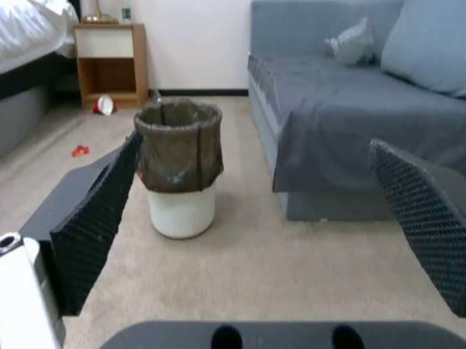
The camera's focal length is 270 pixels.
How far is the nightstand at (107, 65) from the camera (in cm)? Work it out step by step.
True size ≈ 43.4 cm
Opposite edges: (77, 67), (146, 63)
Size in pixels = √((146 - 77)² + (67 - 63)²) = 69 px
Distance from the camera = focal length · true size / size in pixels = 270 · 43.4 / 69 = 169.8 cm
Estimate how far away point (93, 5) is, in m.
1.859
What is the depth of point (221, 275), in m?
0.627
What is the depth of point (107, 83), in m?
1.946
